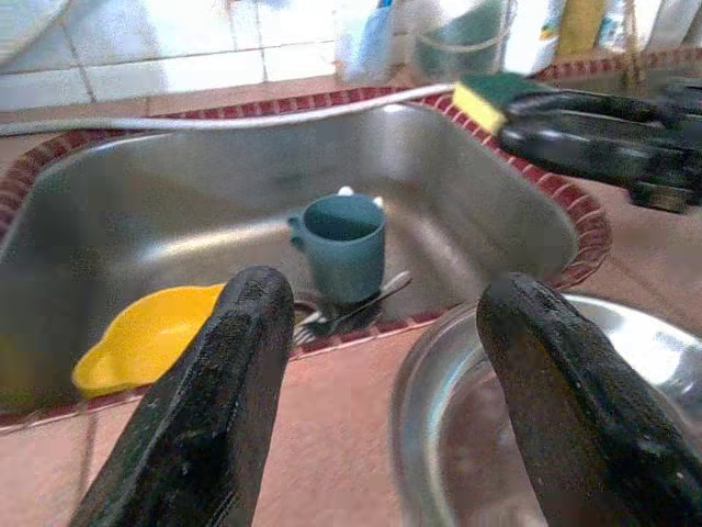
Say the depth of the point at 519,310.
Roughly 9.0 cm.
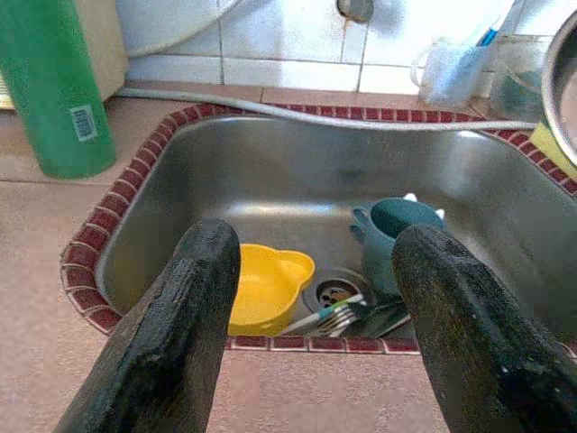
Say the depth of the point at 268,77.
Roughly 49.5 cm.
